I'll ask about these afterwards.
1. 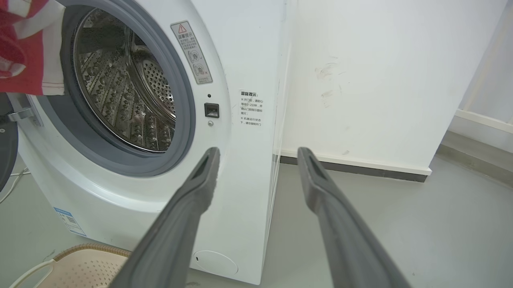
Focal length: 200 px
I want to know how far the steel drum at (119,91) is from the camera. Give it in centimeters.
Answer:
66.1 centimetres from the camera.
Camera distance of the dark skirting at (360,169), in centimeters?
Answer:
Depth: 92.0 centimetres.
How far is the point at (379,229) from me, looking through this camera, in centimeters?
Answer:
The point at (379,229) sits about 66.9 centimetres away.
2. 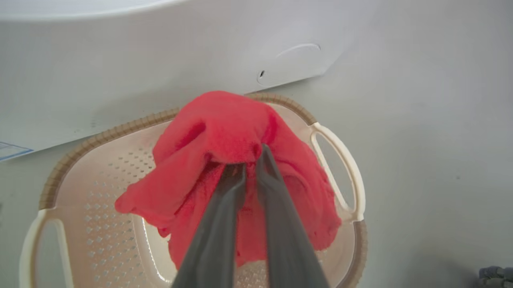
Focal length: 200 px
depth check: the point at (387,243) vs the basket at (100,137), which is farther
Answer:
Looks like the point at (387,243).
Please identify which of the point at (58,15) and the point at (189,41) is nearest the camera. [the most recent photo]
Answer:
That's the point at (58,15).
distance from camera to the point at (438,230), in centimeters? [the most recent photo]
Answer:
37.7 centimetres, roughly.
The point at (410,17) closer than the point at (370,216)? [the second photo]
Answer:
no
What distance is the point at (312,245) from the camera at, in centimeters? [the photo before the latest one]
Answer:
The camera is 61.9 centimetres from the point at (312,245).
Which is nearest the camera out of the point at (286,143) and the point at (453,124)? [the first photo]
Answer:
The point at (286,143).
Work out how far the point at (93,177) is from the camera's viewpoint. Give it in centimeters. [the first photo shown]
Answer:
Estimated at 44.8 centimetres.
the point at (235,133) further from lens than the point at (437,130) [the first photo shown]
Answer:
no
